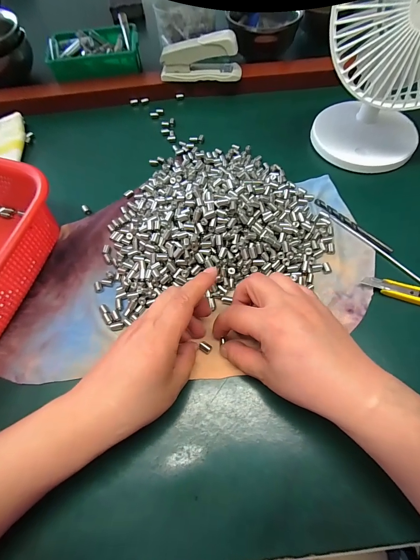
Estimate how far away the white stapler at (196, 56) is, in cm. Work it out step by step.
Edge pixels: (160, 56), (236, 55)
Physical size ≈ 11.6 cm
Apparent size = sqrt((236 - 160)^2 + (56 - 55)^2) = 76 px
Focal length ≈ 280 px
Distance = focal length * physical size / apparent size = 280 * 11.6 / 76 = 42.7 cm
